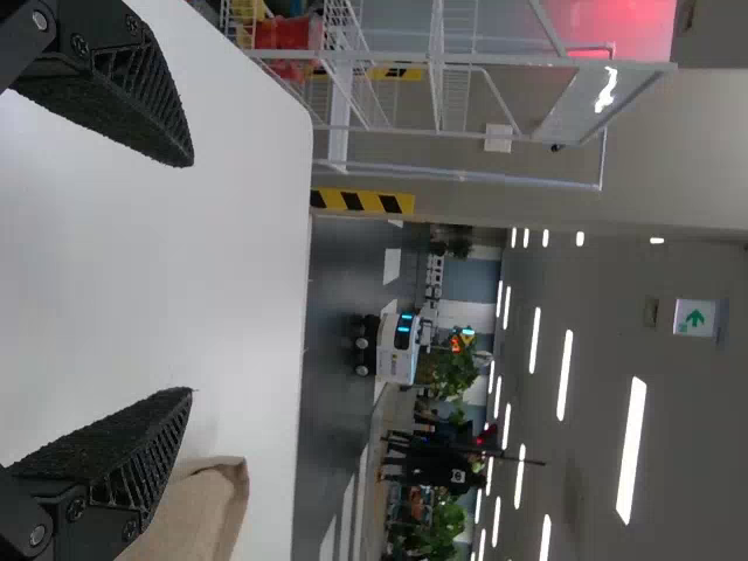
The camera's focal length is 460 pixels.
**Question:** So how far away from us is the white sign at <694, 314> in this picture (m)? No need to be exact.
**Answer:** 2.84 m.

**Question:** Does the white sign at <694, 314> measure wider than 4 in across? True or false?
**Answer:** true

